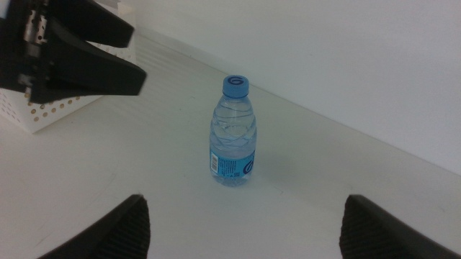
**Are the gripper and the bottle aligned to within 36 mm? Return a boolean.**
False

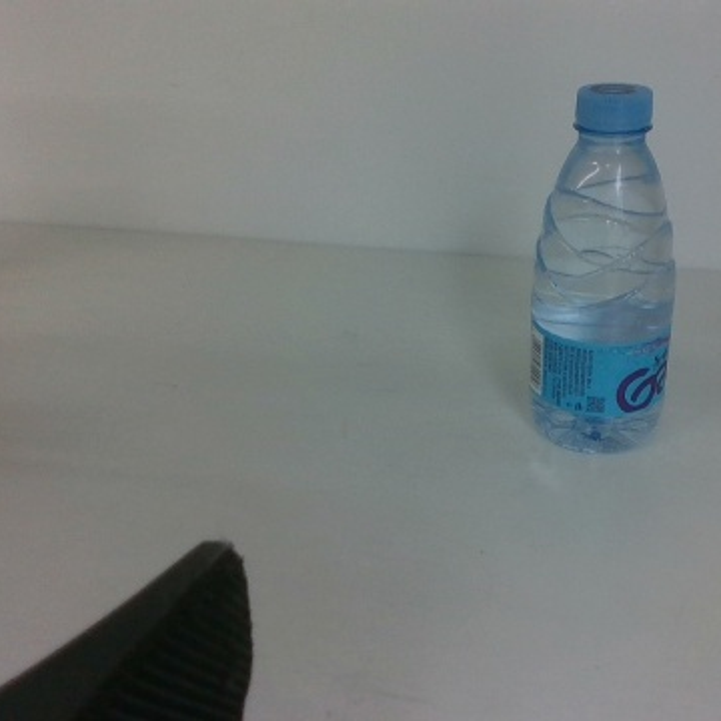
**Are the gripper and the bottle at (x=603, y=247) aligned to within 40 mm? Return a boolean.**
False

